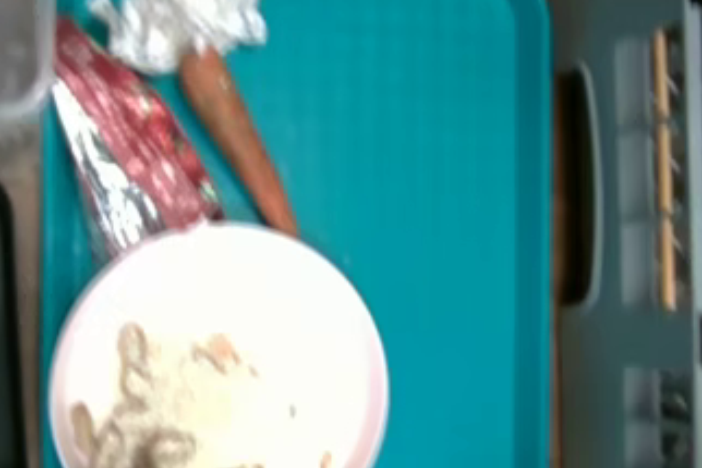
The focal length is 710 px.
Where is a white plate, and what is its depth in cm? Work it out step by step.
Pixel: (225, 277)
Edge pixels: (49, 396), (386, 396)
Size in pixels = 386 − 49 = 337 px
Real size ≈ 18.8 cm
Depth = focal length × real size / size in pixels = 710 × 18.8 / 337 = 39.6 cm
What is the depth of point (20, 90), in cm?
37.2
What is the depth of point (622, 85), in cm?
41.0
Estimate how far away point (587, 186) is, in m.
0.445
